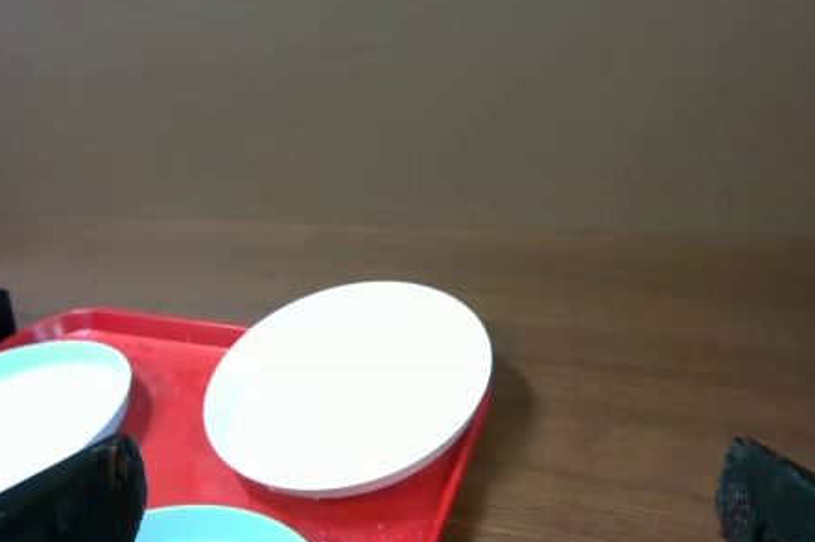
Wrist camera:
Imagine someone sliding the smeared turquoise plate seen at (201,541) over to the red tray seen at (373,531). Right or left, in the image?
right
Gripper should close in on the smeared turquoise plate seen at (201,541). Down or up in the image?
down
